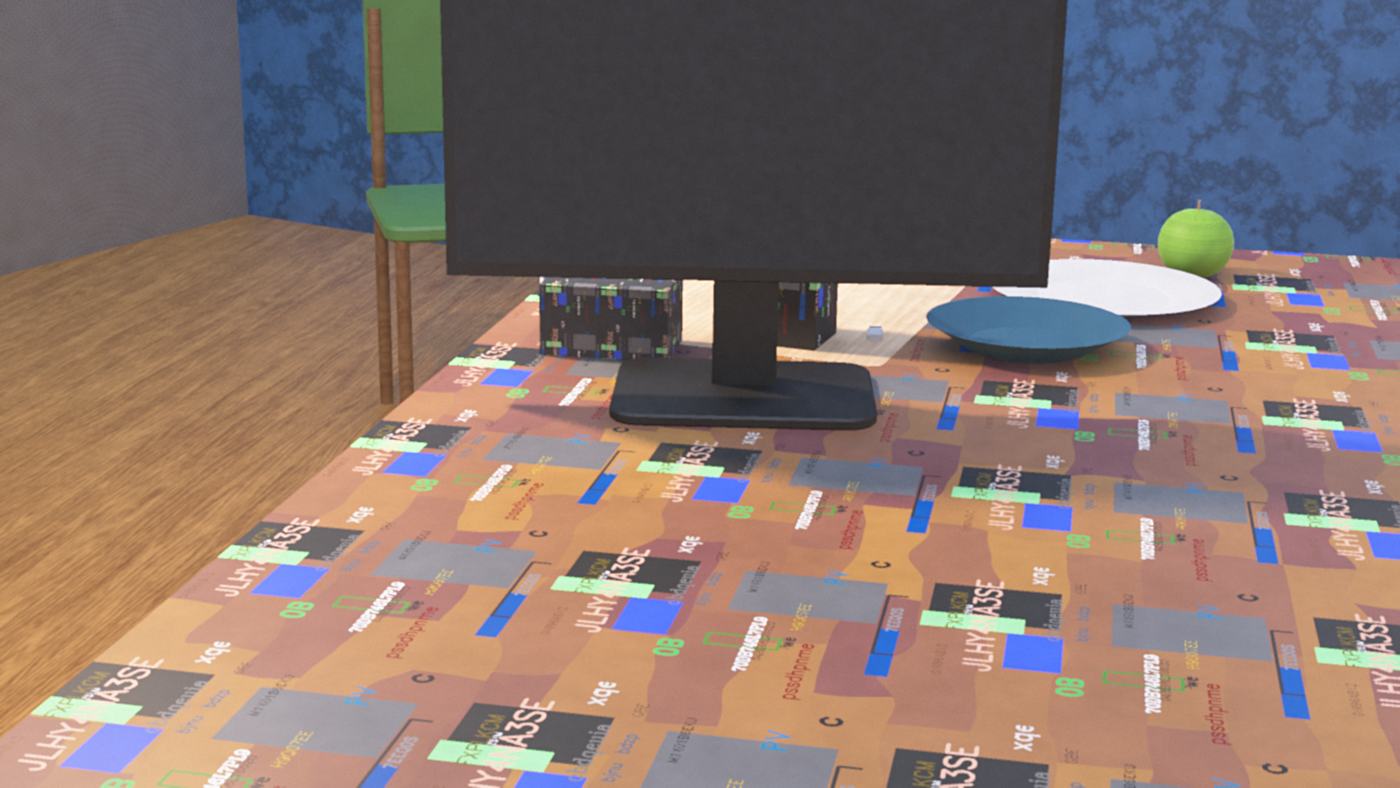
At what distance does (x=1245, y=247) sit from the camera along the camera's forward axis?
4.404 m

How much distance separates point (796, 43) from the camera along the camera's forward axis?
5.145 ft

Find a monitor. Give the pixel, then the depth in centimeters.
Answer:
(752, 167), 159.9 centimeters

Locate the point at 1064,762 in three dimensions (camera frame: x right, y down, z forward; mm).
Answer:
(194, 196, 1041)

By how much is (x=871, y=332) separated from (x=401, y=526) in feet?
2.043

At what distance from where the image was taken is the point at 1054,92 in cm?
157.3

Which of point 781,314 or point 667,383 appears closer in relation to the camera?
point 667,383

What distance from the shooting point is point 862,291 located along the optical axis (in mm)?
2023

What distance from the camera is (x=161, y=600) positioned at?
122.13 inches

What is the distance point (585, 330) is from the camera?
69.43 inches

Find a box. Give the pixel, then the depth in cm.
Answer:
(610, 317), 175.6 cm

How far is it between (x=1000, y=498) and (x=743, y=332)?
0.313 metres

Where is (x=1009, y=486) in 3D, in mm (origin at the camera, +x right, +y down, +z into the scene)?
(231, 69, 1457)

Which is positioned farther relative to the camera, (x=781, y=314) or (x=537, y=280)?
(x=537, y=280)

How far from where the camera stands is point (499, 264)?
5.348 feet

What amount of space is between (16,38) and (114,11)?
1.130 feet

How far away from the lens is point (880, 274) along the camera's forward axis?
162.2cm

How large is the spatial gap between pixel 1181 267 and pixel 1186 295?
9.9cm

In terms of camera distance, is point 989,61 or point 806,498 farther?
point 989,61
